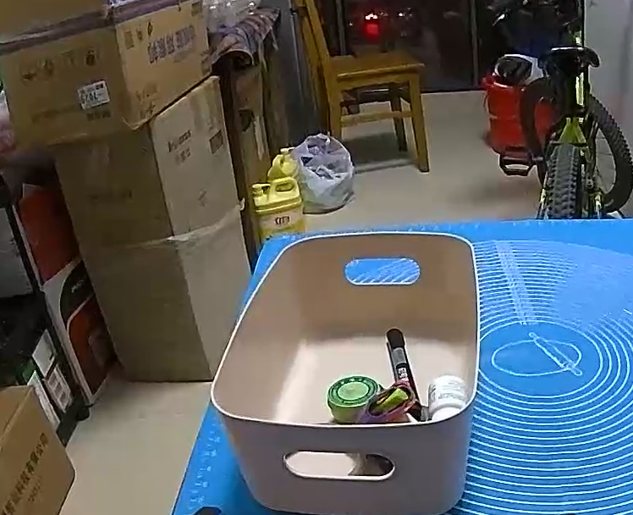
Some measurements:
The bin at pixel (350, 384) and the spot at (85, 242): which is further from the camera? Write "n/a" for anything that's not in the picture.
spot at (85, 242)
